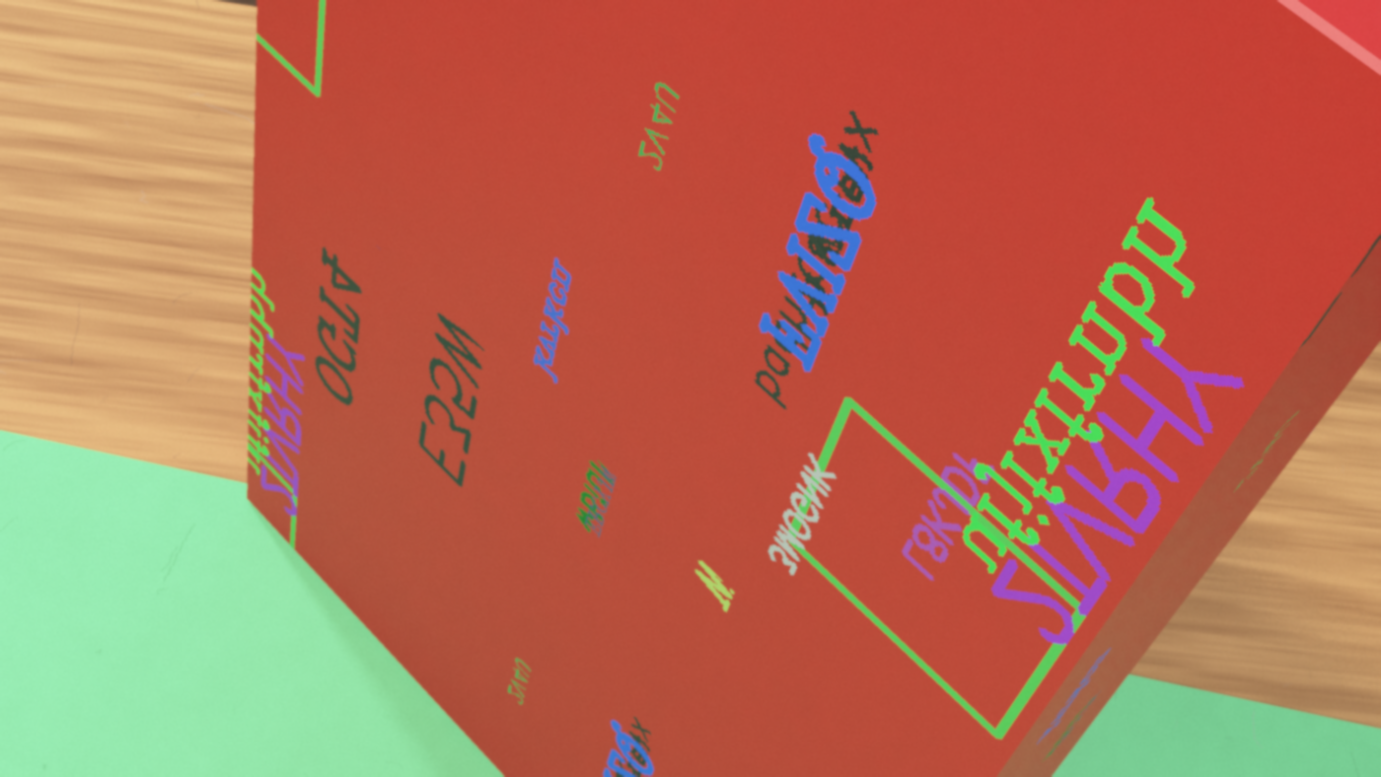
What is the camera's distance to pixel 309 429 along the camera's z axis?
41.1cm

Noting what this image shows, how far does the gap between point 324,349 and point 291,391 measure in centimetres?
2.6

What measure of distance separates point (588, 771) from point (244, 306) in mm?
173

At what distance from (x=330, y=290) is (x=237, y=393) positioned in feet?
0.388

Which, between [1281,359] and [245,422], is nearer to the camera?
[1281,359]

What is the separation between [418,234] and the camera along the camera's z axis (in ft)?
1.101

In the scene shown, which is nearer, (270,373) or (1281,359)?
(1281,359)

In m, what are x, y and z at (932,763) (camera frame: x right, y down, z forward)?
(0.038, 0.059, 0.300)

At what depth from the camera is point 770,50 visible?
0.246 meters

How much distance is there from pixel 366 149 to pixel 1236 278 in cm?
17.4

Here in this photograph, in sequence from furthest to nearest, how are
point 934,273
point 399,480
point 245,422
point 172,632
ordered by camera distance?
1. point 245,422
2. point 172,632
3. point 399,480
4. point 934,273

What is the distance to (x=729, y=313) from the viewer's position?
28.0 centimetres

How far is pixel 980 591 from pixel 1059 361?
1.85 inches

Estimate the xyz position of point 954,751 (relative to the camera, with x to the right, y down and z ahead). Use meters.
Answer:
(0.041, 0.056, 0.294)

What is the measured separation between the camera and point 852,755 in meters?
0.316

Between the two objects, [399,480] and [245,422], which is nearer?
[399,480]

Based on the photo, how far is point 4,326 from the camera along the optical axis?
478 mm

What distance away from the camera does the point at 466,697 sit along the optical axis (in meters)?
0.421

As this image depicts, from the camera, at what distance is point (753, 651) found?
32.2 cm

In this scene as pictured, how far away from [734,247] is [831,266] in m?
0.019

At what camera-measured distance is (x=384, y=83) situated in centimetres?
31.9

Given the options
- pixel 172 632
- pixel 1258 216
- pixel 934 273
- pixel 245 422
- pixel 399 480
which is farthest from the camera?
pixel 245 422

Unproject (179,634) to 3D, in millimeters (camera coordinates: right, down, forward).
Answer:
(-117, 56, 434)
